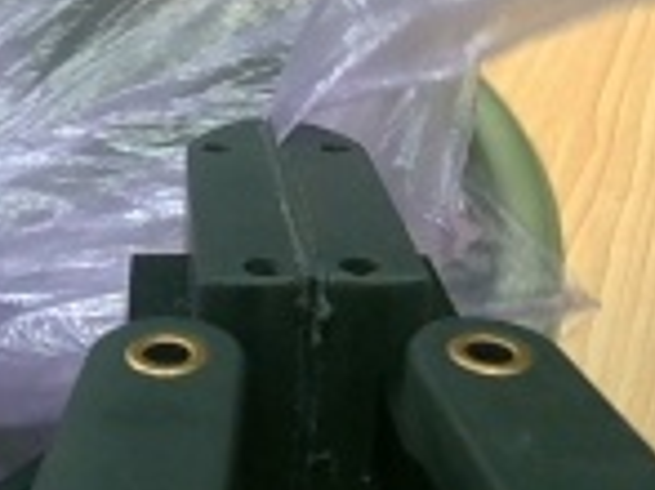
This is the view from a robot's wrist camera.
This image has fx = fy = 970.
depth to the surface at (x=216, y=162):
0.117 m
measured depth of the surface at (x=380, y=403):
0.089 m
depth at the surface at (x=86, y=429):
0.067 m
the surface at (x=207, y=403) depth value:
0.071 m
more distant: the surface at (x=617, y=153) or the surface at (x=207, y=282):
The surface at (x=617, y=153)
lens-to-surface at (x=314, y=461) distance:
0.091 m
